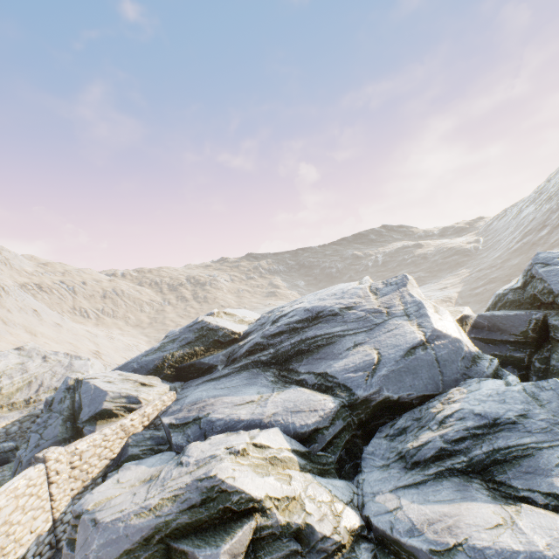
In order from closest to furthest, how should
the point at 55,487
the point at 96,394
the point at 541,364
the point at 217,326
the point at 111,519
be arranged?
the point at 111,519 < the point at 55,487 < the point at 541,364 < the point at 96,394 < the point at 217,326

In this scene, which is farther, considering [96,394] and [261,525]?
[96,394]

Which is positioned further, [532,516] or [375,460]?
[375,460]

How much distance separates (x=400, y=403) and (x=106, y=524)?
936cm

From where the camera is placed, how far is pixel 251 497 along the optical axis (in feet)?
22.0

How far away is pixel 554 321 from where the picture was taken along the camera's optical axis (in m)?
11.2

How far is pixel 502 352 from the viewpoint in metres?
13.1

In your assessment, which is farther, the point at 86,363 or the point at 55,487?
the point at 86,363

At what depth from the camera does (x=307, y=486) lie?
7.71 m

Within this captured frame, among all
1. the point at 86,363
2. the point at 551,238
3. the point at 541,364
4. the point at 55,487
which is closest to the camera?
the point at 55,487

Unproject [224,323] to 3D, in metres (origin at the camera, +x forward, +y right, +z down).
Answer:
(21.48, -4.26, 3.39)

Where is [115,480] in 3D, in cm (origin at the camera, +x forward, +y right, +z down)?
(955, -560, 688)

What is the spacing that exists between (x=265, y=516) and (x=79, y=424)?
11.4 m

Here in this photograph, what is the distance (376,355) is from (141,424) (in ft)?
37.8

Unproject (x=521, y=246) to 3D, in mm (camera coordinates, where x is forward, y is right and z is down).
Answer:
(73438, 63684, -8606)

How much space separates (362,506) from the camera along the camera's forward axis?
25.0 ft

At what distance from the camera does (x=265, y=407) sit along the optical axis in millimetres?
11031

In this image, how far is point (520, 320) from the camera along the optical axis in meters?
12.4

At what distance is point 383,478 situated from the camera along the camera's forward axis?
27.0ft

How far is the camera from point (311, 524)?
6656mm

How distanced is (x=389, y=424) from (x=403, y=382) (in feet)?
5.33

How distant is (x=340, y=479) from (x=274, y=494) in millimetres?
2805

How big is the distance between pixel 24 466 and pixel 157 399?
571 centimetres
